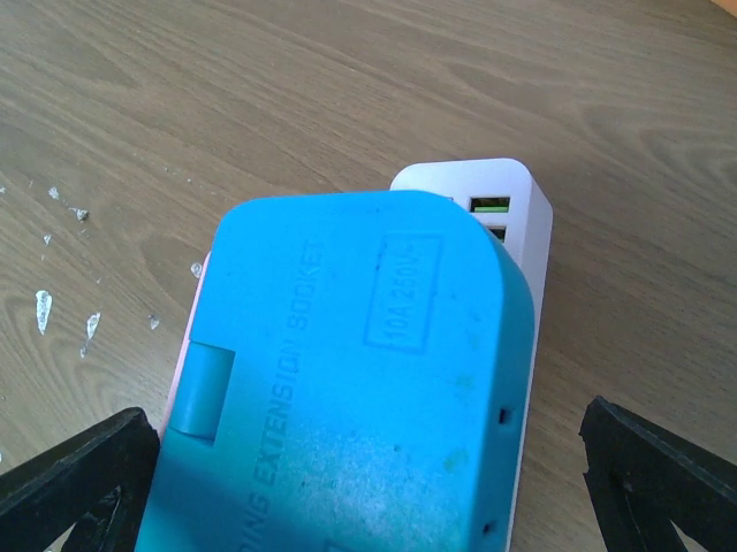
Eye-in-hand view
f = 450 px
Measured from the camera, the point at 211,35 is 231 mm away.
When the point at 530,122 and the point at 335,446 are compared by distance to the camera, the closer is the point at 335,446.
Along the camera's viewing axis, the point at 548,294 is 165 mm out.
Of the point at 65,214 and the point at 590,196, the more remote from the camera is the point at 65,214.
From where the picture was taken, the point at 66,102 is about 251 mm away.
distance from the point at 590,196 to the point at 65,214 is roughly 253 mm
